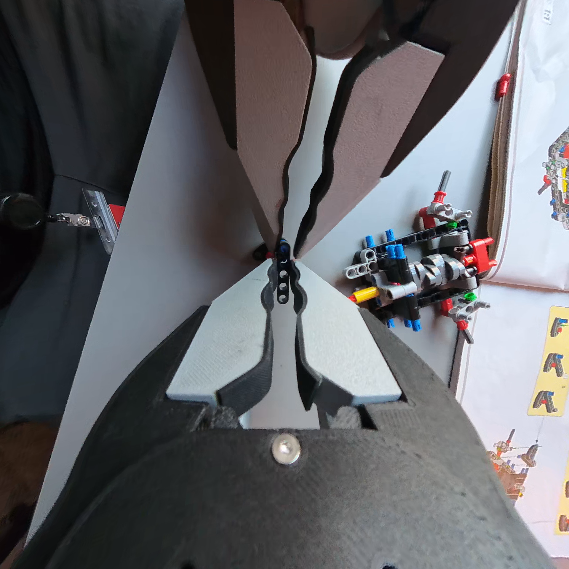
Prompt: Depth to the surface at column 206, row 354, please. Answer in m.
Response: approx. 0.075 m

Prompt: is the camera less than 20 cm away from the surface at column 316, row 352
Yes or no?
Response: yes

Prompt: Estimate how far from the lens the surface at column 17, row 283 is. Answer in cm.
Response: approx. 22.6 cm

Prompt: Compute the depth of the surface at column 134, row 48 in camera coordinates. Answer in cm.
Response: approx. 24.5 cm

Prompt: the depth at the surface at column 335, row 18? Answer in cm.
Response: approx. 8.6 cm

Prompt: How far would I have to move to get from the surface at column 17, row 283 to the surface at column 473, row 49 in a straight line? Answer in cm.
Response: approx. 35.4 cm

